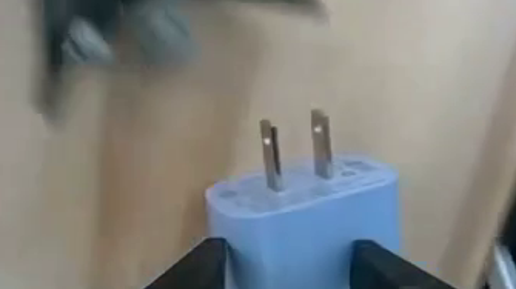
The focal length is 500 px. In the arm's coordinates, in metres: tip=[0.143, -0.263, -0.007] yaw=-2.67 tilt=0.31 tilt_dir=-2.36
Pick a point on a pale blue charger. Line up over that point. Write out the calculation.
Pale blue charger: at (304, 262)
Where the gripper would land: (289, 260)
Offset right in the picture: about -0.003 m
Offset up in the picture: about 0.006 m
Picture right, in the arm's axes = (cos(yaw), sin(yaw)) = (cos(-2.67), sin(-2.67)) = (-0.891, -0.454)
Picture up, in the arm's axes = (-sin(yaw), cos(yaw)) = (0.454, -0.891)
Move = offset right * picture right + offset up * picture up = -0.003 * (-0.891, -0.454) + 0.006 * (0.454, -0.891) = (0.005, -0.004) m
Goal = tip + move = (0.143, -0.263) + (0.005, -0.004) = (0.148, -0.267) m
Length of the move = sqrt(0.005^2 + (-0.004)^2) = 0.006 m
Lined up before moving (within 0.02 m)? 0.006 < 0.02, so yes
